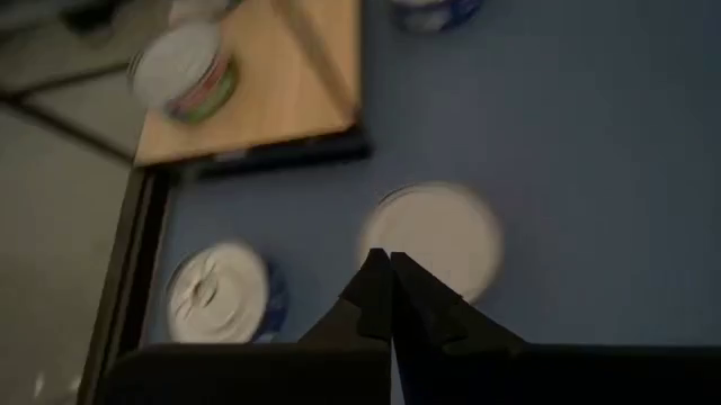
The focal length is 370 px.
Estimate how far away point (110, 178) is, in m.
1.419
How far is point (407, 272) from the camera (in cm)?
8.9
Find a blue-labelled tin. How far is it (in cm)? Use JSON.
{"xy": [227, 290], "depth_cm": 25.4}
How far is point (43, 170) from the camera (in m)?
1.544
